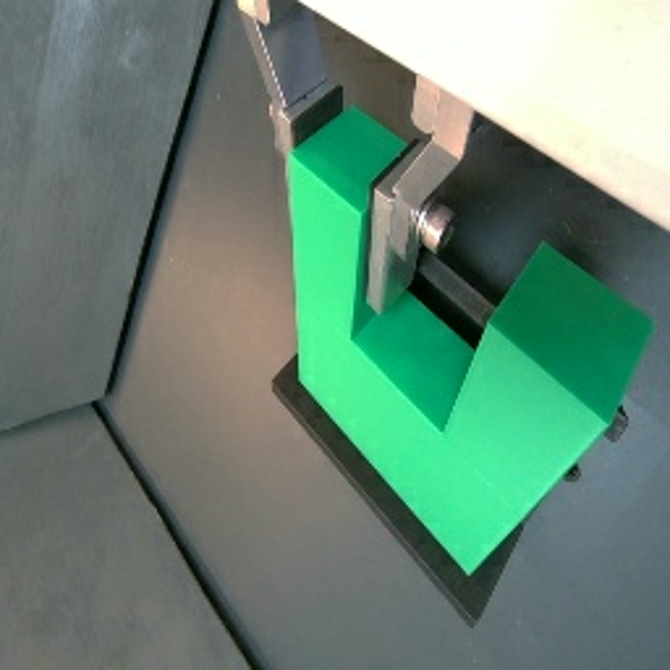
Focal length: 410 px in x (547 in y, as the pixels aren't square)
Of the point at (600, 302) and the point at (331, 218), the one farther from the camera is the point at (331, 218).
Looking at the point at (556, 362) and the point at (328, 524), the one further back is the point at (328, 524).
The range from the camera to the point at (223, 140) is 10.3 inches.
In camera coordinates, the point at (215, 299) has a depth of 10.8 inches.
The point at (90, 590) lies at roughly 11.3 inches from the camera.
The vector from the point at (600, 302) to the point at (556, 362) has a length of 0.8 inches.
